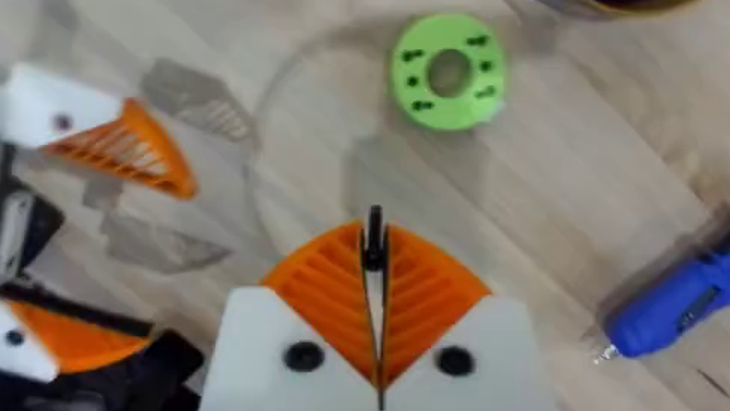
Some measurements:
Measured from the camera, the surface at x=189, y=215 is 47.3 cm away.
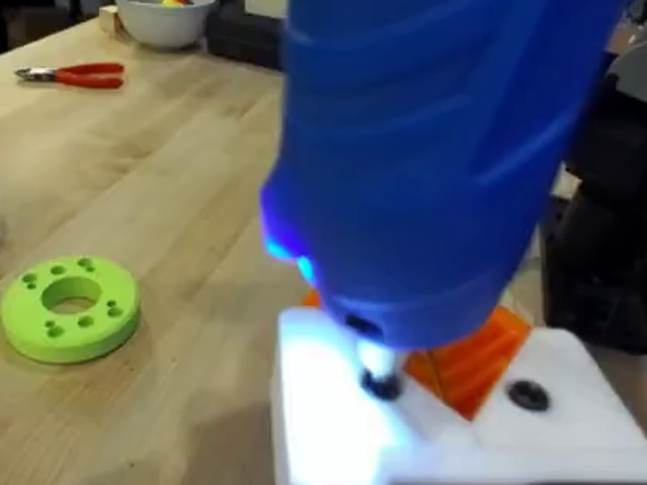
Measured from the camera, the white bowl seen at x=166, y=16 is 77.0 cm away.
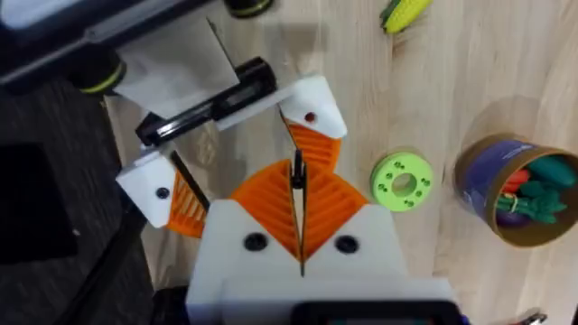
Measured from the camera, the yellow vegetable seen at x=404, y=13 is 38.2 cm away.
